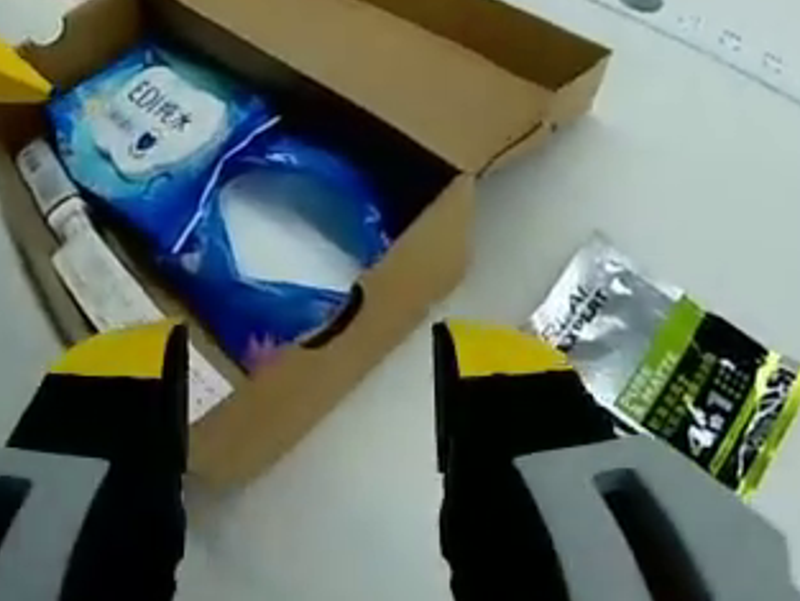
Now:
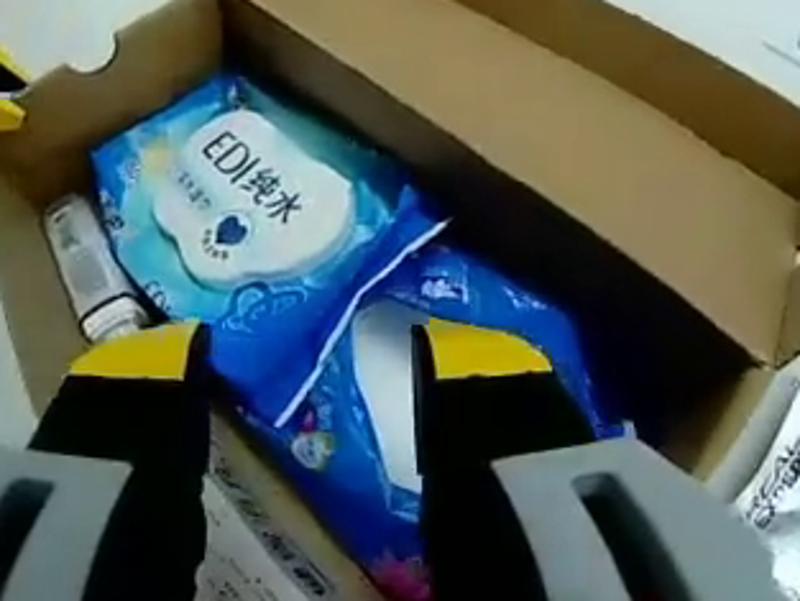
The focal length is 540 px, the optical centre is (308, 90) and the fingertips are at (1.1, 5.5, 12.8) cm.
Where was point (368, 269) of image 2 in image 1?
[228, 147]
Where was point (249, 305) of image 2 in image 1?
[158, 187]
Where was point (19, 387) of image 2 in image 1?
[13, 261]
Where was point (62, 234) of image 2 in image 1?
[30, 163]
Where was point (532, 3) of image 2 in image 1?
out of view
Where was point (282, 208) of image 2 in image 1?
[179, 122]
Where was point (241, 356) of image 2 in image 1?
[154, 216]
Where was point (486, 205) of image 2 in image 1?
[314, 109]
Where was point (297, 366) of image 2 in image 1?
[187, 215]
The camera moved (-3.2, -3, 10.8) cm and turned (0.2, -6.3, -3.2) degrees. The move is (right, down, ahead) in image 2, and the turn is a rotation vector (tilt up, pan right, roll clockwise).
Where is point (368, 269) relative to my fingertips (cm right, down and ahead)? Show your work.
In image 1: (228, 147)
Lens distortion: small
Corrected for the turn = (228, 147) rotated by (-0.2, 6.3, 3.2) degrees = (285, 145)
Shift in y = 145 - 269 = -124 px
Pixels from centre = 145 - 90 = 55 px
Depth = (focal length * move down - pixels from centre * move ahead) / shift = (540 * (-3) - 55 * 10.8) / (-124) = (-1620 - 594) / (-124) = -2214 / (-124) = 17.9 cm
Right of the camera: about 2.1 cm
Down from the camera: about 6.2 cm
Offset = (right, down, depth) - fingertips = (2.1, 6.2, 17.9) - (1.1, 5.5, 12.8) = (1.0, 0.7, 5.1) cm
Between the fingers? no
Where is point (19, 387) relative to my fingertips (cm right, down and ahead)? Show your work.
In image 1: (13, 261)
Lens distortion: too large to triangulate
Depth by eye: about 21.2 cm
Right of the camera: about -14.5 cm
Down from the camera: about 14.9 cm
Offset = (right, down, depth) - fingertips = (-14.5, 14.9, 21.2) - (1.1, 5.5, 12.8) = (-15.6, 9.4, 8.4) cm
Between the fingers? no
